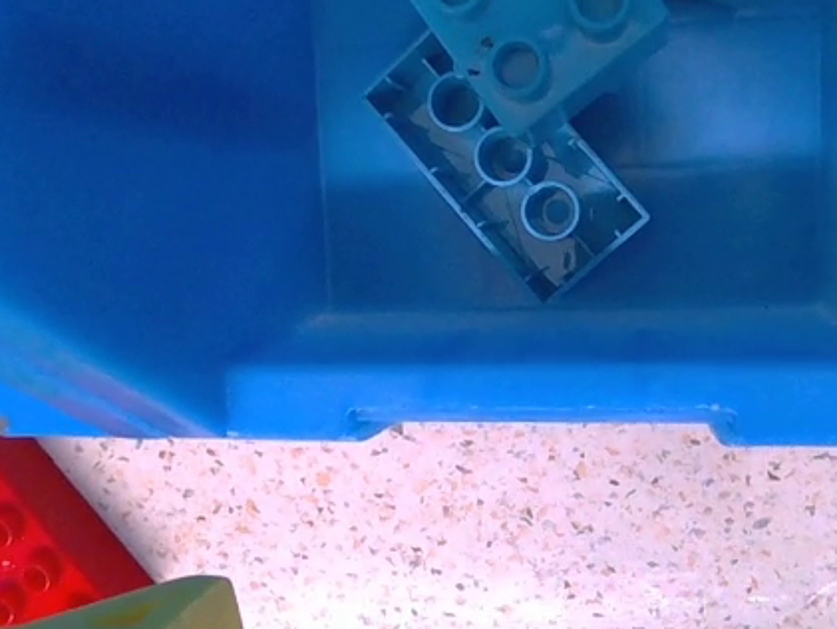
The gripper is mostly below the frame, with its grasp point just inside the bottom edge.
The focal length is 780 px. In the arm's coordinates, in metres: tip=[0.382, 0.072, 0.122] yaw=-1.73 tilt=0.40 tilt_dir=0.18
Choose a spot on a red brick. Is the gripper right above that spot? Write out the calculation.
Red brick: pixel (6, 528)
Spot straight below the gripper: (597, 419)
Offset right in the image: about -0.161 m
Offset up in the image: about -0.030 m
Image right, in the arm's axes = (cos(yaw), sin(yaw)) = (cos(-1.73), sin(-1.73)) = (-0.159, -0.987)
Image up, in the arm's axes = (-sin(yaw), cos(yaw)) = (0.987, -0.159)
Move = offset right * image right + offset up * image up = -0.161 * (-0.159, -0.987) + (-0.030) * (0.987, -0.159) = (-0.004, 0.164) m
Goal = tip + move = (0.382, 0.072) + (-0.004, 0.164) = (0.378, 0.236) m
Distance to move = sqrt((-0.004)^2 + 0.164^2) = 0.164 m
Lined up (within 0.02 m)? 0.164 >= 0.02, so no
